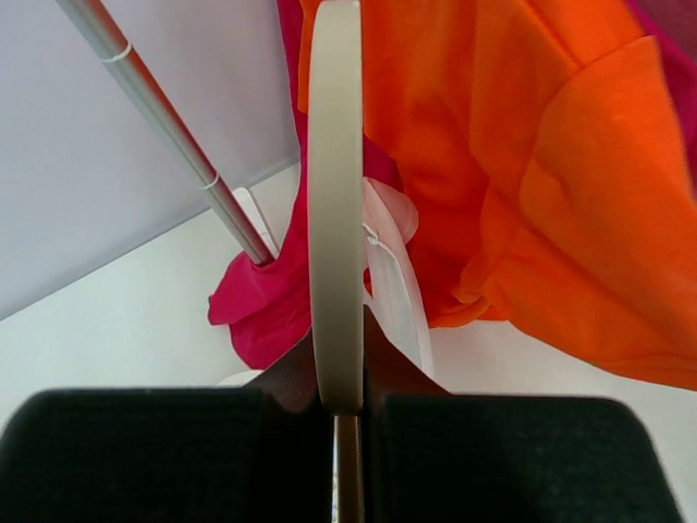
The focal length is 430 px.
**From the viewpoint of this shot, is pixel <340, 393> under 3 centimetres away? Return a boolean.**
False

**From the viewpoint of this shot, is pixel <433, 110> under 60 centimetres away? Return a boolean.**
True

**From the viewpoint of this shot, is pixel <244, 98> under 20 centimetres away? Return a boolean.**
False

**From the viewpoint of this shot, is pixel <135, 228> under 100 centimetres away? Return a boolean.**
True

**From the viewpoint of this shot, is pixel <208, 277> under 80 centimetres away? Return a boolean.**
True

**From the viewpoint of this shot, is pixel <186, 41> under 30 centimetres away? Return a boolean.**
False

**Tell me the distance from the viewpoint to pixel <280, 259>.**
The camera is 51.0 centimetres from pixel <280, 259>.

